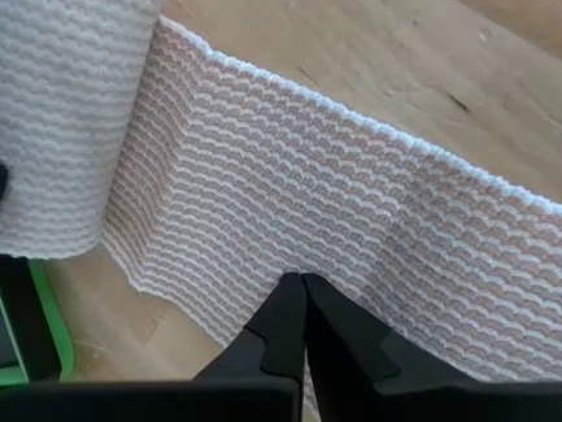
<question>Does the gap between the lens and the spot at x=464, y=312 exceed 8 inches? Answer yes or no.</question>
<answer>No.</answer>
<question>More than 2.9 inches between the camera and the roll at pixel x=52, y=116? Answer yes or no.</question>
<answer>Yes.</answer>
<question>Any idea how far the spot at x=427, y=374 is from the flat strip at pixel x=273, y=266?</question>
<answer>2.0 inches.</answer>
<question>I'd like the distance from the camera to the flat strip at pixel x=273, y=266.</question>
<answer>4.1 inches.</answer>
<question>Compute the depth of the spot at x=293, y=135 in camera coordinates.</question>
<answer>3.7 inches.</answer>
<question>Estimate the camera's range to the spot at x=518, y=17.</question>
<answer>3.3 inches.</answer>
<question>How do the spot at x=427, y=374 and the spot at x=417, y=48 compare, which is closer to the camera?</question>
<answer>The spot at x=427, y=374.</answer>
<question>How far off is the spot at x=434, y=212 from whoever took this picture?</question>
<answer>3.3 inches.</answer>
